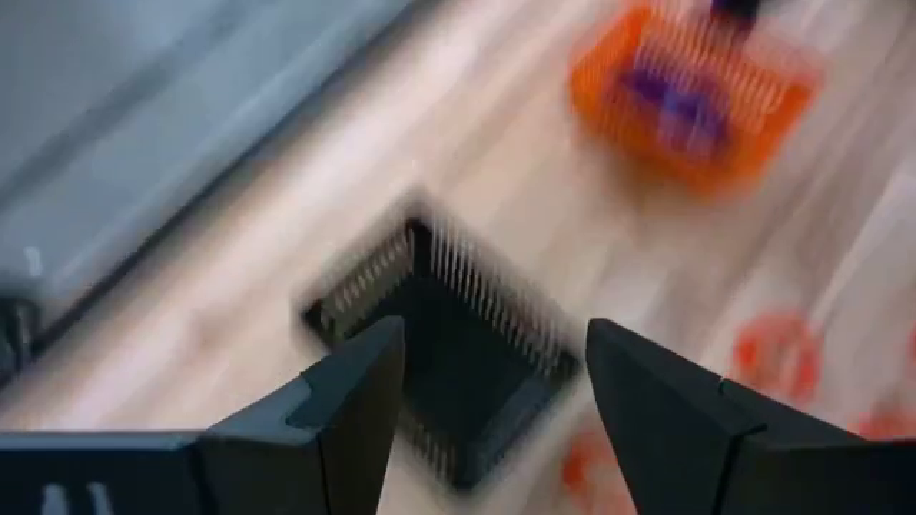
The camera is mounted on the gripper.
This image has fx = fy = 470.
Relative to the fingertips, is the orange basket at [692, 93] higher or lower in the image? Higher
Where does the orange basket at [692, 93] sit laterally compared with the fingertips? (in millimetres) Right 169 millimetres
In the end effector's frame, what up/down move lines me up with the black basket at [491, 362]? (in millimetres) Down 121 millimetres
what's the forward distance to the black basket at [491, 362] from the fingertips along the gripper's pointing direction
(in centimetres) 18.4 centimetres
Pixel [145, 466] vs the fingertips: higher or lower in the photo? Lower
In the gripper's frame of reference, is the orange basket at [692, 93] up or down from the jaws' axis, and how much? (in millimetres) Up 57 millimetres
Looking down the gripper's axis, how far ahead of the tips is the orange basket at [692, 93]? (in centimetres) 28.7 centimetres
